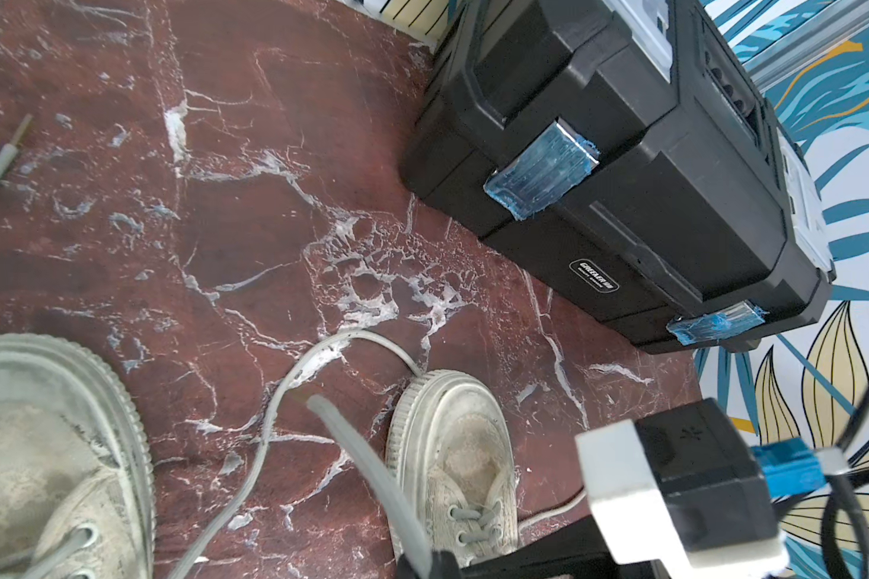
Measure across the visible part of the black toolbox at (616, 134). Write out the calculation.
True span ~ 39.0 cm
Edges: (453, 24), (830, 280)
Span in the image = sqrt((830 - 453)**2 + (280 - 24)**2) = 456 px
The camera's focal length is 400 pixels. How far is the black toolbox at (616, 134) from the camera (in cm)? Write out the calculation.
Depth = focal length * true span / span in the image = 400 * 39.0 / 456 = 34.2 cm
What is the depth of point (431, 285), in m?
0.349
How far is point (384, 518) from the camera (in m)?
0.282
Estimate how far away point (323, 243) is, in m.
0.300
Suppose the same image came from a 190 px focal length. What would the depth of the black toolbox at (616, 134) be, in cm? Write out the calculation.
Depth = focal length * true span / span in the image = 190 * 39.0 / 456 = 16.2 cm
